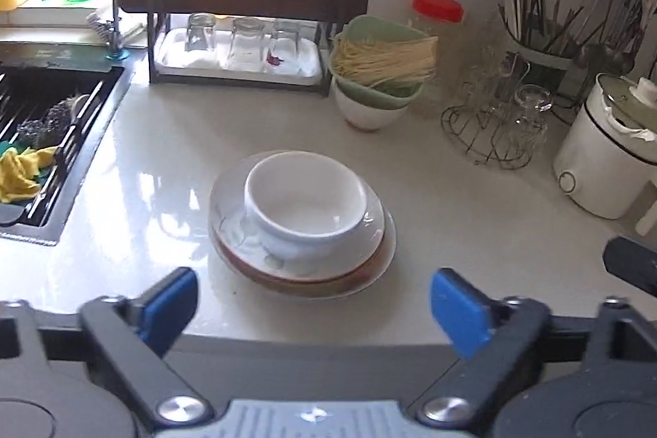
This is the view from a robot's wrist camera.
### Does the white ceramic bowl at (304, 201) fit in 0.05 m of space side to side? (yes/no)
No.

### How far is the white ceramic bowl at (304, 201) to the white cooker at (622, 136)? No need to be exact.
0.47 m.

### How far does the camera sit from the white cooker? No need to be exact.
0.55 m.

